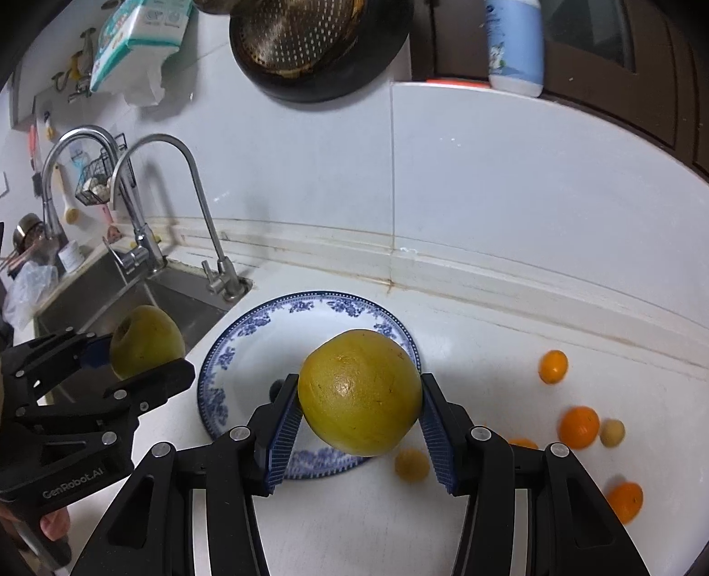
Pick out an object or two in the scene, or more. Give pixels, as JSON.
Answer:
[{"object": "perforated metal colander", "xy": [306, 32]}]

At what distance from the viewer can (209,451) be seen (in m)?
0.060

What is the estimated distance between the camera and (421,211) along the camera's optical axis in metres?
0.306

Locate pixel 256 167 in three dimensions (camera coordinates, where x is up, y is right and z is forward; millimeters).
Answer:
(176, -141, 364)

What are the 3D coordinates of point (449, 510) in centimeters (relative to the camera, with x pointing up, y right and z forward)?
(-16.2, 6.9, 14.9)

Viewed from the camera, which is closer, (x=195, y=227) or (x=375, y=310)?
(x=375, y=310)

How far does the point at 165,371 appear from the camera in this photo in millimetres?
114

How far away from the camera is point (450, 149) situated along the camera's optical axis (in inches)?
9.81

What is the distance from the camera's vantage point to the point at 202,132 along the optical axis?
359 mm

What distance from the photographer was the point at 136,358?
0.365 ft

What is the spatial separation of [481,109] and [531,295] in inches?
8.42

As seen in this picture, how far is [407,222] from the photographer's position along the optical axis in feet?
1.059

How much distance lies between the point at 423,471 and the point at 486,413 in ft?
0.268

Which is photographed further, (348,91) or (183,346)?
(348,91)

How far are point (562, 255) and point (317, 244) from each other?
31.5 cm

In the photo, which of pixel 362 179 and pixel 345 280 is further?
pixel 345 280

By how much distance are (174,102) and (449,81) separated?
0.443m

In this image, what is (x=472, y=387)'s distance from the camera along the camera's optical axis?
0.234 metres
